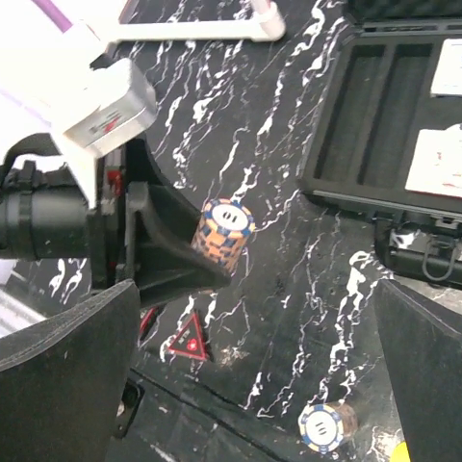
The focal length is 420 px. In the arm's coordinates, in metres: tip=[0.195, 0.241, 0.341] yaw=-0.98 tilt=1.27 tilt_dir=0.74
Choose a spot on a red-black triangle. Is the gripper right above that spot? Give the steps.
Red-black triangle: at (187, 346)
Going straight down, the gripper lands at: (399, 353)
Gap right in the picture: about -0.254 m
Gap up in the picture: about 0.020 m
Picture right, in the arm's axes = (cos(yaw), sin(yaw)) = (cos(-0.98), sin(-0.98)) = (0.557, -0.830)
Picture up, in the arm's axes = (-sin(yaw), cos(yaw)) = (0.830, 0.557)
Move = gap right * picture right + gap up * picture up = -0.254 * (0.557, -0.830) + 0.020 * (0.830, 0.557) = (-0.125, 0.222) m
Target = tip + move = (0.195, 0.241) + (-0.125, 0.222) = (0.070, 0.463) m
Distance to move = sqrt((-0.125)^2 + 0.222^2) = 0.255 m
Lined up (within 0.02 m)? 0.255 >= 0.02, so no
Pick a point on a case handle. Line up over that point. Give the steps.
Case handle: at (425, 267)
Going straight down, the gripper lands at: (399, 353)
Gap right in the picture: about 0.040 m
Gap up in the picture: about 0.079 m
Picture right, in the arm's axes = (cos(yaw), sin(yaw)) = (cos(-0.98), sin(-0.98)) = (0.557, -0.830)
Picture up, in the arm's axes = (-sin(yaw), cos(yaw)) = (0.830, 0.557)
Move = gap right * picture right + gap up * picture up = 0.040 * (0.557, -0.830) + 0.079 * (0.830, 0.557) = (0.088, 0.011) m
Target = tip + move = (0.195, 0.241) + (0.088, 0.011) = (0.283, 0.252) m
Distance to move = sqrt(0.088^2 + 0.011^2) = 0.089 m
Lined up before the move (within 0.02 m)? 0.089 >= 0.02, so no
